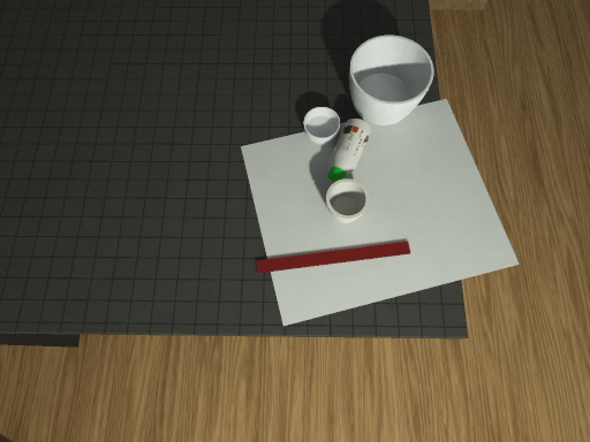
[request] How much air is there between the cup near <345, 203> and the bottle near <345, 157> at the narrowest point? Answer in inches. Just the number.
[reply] 0.3
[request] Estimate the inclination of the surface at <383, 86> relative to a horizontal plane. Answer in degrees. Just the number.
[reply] 0
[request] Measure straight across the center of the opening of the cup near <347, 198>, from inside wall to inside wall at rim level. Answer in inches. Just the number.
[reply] 2.2
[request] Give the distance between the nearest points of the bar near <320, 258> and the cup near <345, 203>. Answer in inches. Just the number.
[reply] 1.6
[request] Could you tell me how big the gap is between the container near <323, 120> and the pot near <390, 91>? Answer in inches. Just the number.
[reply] 1.4
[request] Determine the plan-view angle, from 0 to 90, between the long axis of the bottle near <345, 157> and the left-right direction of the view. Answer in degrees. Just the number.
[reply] 66
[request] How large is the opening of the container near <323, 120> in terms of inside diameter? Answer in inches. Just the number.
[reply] 2.3
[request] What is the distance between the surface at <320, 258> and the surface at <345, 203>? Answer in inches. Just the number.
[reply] 3.9
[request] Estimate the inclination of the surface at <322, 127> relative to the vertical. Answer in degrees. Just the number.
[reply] 90
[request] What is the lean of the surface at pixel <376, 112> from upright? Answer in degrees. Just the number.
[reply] 9
